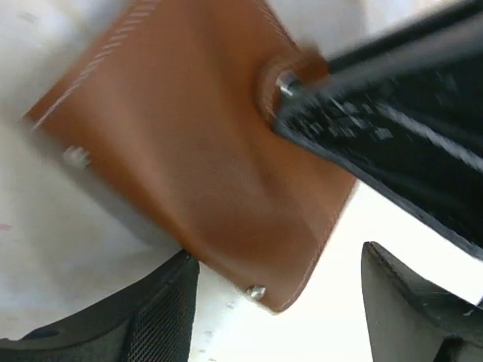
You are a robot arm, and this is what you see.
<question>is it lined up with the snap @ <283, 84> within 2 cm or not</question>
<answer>no</answer>
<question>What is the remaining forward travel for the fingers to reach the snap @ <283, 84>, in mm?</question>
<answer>39 mm</answer>
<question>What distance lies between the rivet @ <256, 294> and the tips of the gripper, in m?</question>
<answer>0.019 m</answer>
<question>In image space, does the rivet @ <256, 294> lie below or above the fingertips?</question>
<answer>below</answer>
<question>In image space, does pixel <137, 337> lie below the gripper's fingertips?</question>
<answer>yes</answer>
